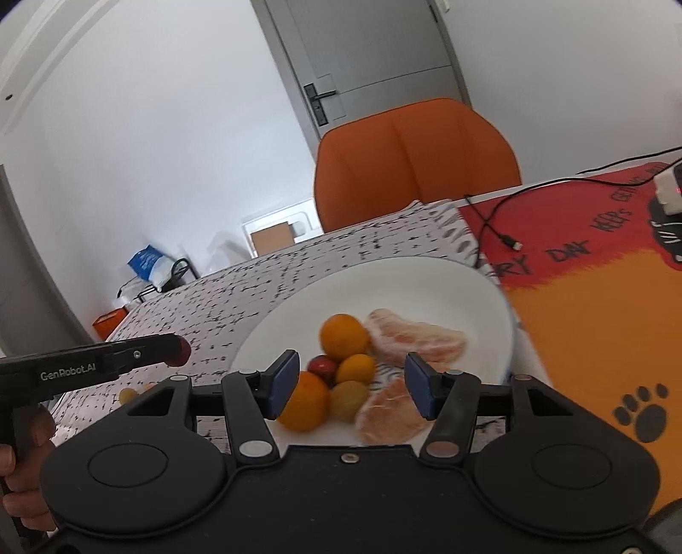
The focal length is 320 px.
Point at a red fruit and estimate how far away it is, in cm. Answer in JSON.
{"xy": [320, 365], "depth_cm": 20.4}
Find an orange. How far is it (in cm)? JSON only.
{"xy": [304, 402], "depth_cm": 17.8}
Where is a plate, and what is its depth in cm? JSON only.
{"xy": [481, 298], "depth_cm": 19.7}
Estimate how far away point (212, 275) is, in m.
0.520
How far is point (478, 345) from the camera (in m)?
0.184
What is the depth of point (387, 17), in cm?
109.8
